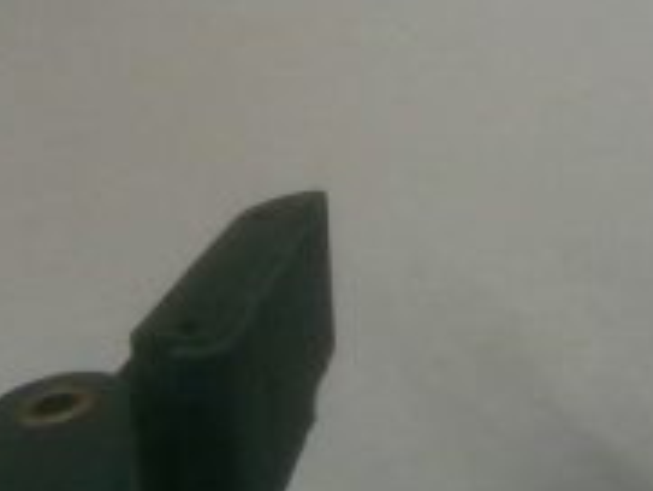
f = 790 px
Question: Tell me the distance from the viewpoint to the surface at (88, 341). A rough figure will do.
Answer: 20 cm.

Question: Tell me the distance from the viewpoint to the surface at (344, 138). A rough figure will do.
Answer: 22 cm.

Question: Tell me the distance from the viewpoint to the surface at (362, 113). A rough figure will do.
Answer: 23 cm.

